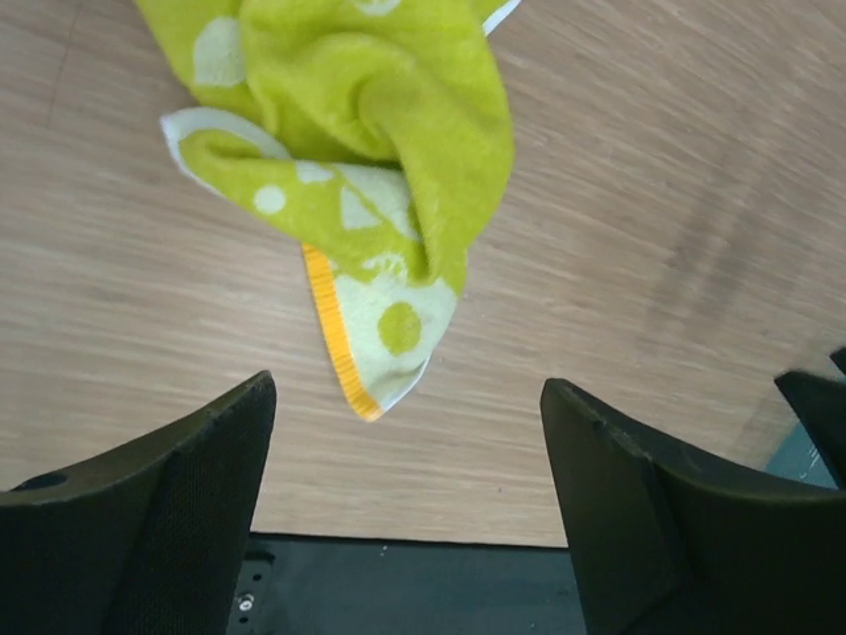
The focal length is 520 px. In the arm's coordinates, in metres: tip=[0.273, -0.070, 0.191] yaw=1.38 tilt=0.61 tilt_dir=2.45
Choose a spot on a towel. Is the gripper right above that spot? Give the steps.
Towel: at (350, 122)
Where the gripper would land: (323, 258)
Offset right in the image ≈ 0.017 m
Offset up in the image ≈ 0.072 m
Image right, in the arm's axes = (cos(yaw), sin(yaw)) = (cos(1.38), sin(1.38)) = (0.190, 0.982)
Image up, in the arm's axes = (-sin(yaw), cos(yaw)) = (-0.982, 0.190)
Move = offset right × image right + offset up × image up = 0.017 × (0.190, 0.982) + 0.072 × (-0.982, 0.190) = (-0.067, 0.030) m
Goal = tip + move = (0.273, -0.070) + (-0.067, 0.030) = (0.206, -0.040) m
Distance to move = √((-0.067)² + 0.030²) = 0.073 m
Lined up (within 0.02 m)? 0.073 ≥ 0.02, so no
